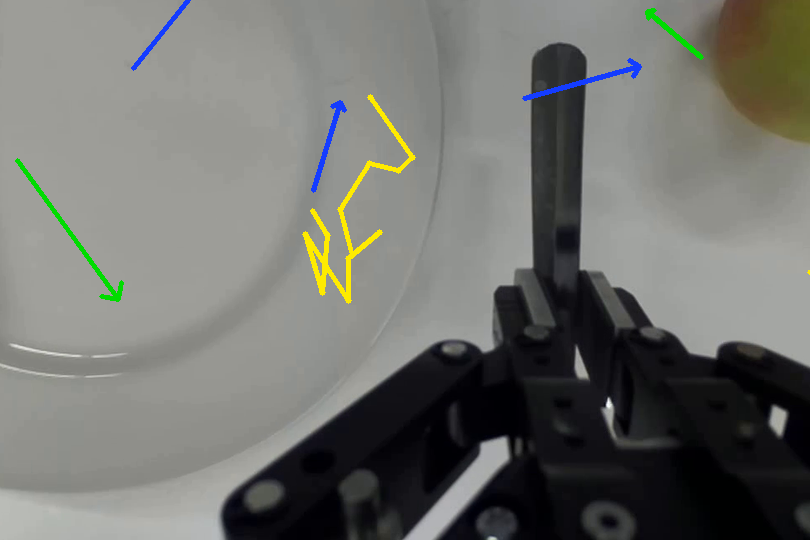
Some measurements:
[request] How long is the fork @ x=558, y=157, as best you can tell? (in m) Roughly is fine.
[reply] Measured along its longest side, the fork @ x=558, y=157 is about 0.07 metres.
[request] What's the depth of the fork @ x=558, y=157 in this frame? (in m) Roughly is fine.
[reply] From the look of it, the fork @ x=558, y=157 is 0.16 metres from the camera.
